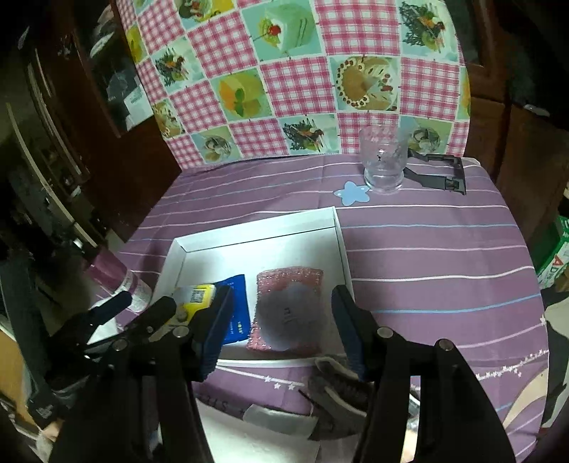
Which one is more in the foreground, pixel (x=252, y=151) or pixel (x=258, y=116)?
pixel (x=258, y=116)
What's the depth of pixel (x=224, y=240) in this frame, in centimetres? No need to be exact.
34
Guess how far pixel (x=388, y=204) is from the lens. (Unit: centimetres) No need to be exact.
32
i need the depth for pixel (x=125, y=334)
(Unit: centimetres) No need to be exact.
11
